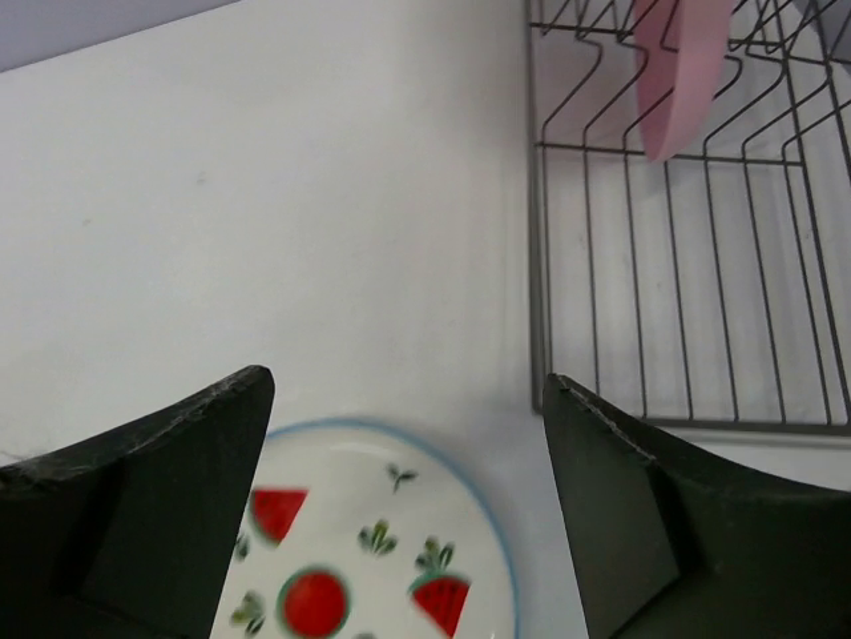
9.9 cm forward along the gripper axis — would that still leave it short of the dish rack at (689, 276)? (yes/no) Yes
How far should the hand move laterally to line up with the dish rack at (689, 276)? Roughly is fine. 0.19 m to the right
